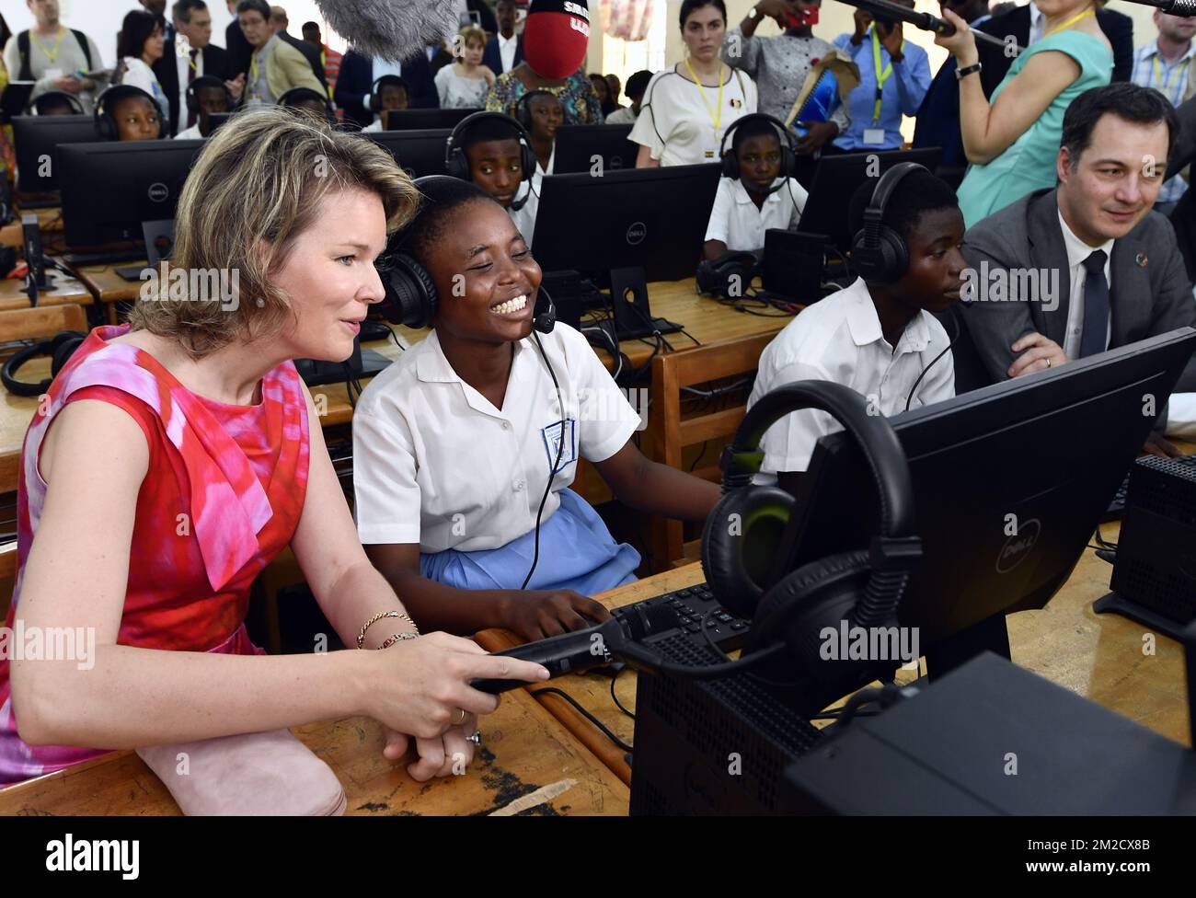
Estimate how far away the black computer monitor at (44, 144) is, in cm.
355.3
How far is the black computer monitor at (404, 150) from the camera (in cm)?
286.1
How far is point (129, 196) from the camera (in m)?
2.623
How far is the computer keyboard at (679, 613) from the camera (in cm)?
112.4
